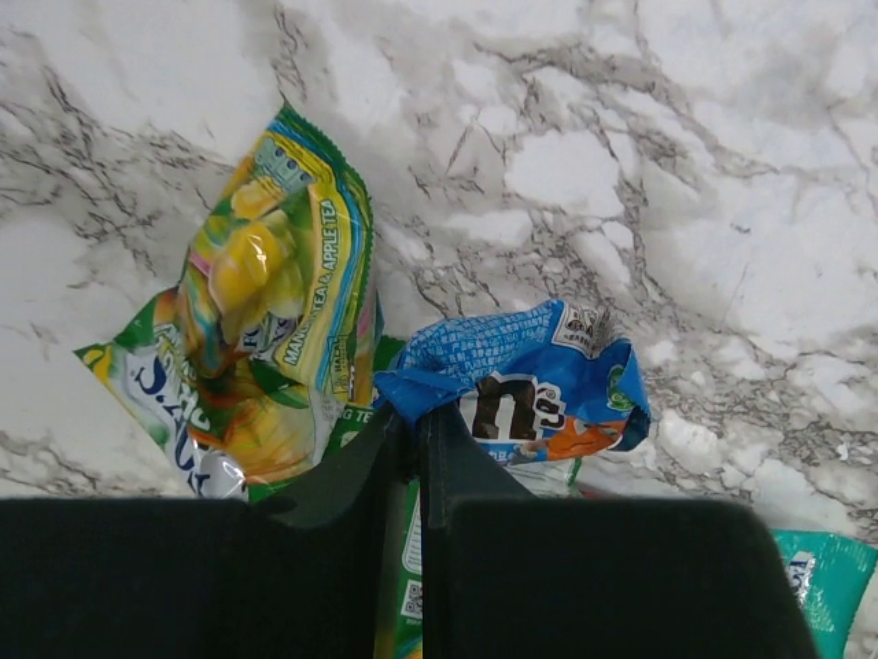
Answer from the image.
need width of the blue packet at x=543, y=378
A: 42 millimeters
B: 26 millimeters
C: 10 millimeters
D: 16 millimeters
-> A
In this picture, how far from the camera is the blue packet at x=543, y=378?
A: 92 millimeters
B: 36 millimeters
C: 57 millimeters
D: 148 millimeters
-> D
